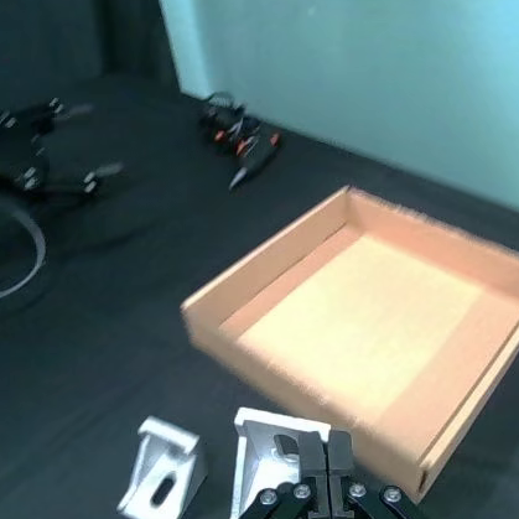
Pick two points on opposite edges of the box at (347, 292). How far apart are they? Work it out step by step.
Actual span ≈ 20.3 cm
Endpoints: (268, 240), (493, 389)
Span in pixels = √((493 - 268)² + (389 - 240)²) = 270 px
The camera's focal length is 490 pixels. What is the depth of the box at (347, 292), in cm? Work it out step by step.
Distance = focal length · actual span / span in pixels = 490 · 20.3 / 270 = 36.8 cm
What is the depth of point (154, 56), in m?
0.996
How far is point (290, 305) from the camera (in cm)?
40.2
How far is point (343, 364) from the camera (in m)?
0.355
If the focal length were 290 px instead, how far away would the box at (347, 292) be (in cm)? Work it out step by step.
Distance = focal length · actual span / span in pixels = 290 · 20.3 / 270 = 21.8 cm
